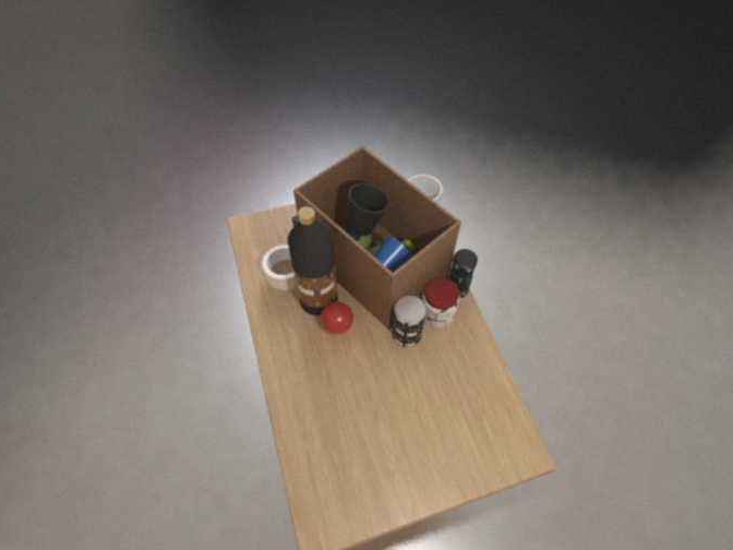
From the viewpoint of this photo, the can at pixel <408, 321> is 109.2 centimeters away.
Between the spot at <533, 163> and the jar at pixel <441, 302>, the more distant from the lens is the spot at <533, 163>.
Comparing how far the spot at <337, 315> and the spot at <483, 186> are from the camera, the nearer is the spot at <337, 315>.
The depth at the spot at <431, 290> is 116.2 centimeters.
The image puts the spot at <612, 354> at a depth of 196.2 centimeters.
The z-distance from the camera to the spot at <381, 167> is 120.9 centimeters.
